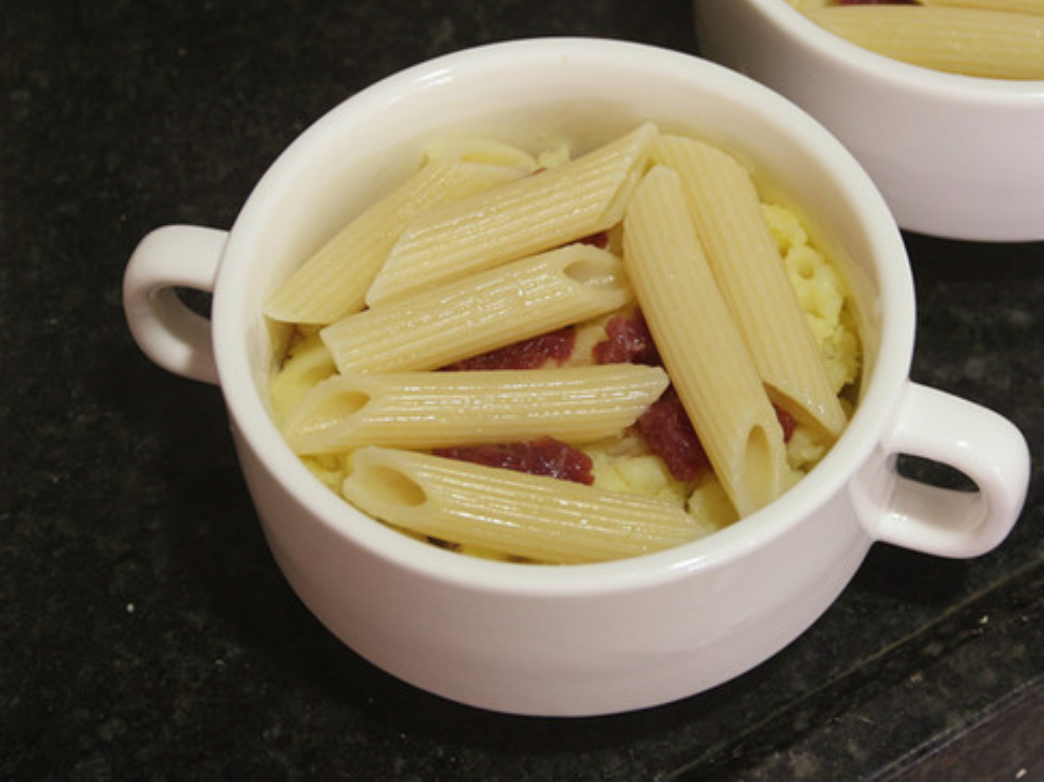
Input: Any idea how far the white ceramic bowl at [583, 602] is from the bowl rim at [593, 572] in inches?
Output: ~0.2 in
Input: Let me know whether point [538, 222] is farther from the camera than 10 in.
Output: yes
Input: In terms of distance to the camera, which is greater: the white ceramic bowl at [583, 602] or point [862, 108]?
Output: point [862, 108]
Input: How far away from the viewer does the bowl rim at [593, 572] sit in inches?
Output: ~16.0 in
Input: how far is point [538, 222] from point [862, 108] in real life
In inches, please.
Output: ~2.3 in
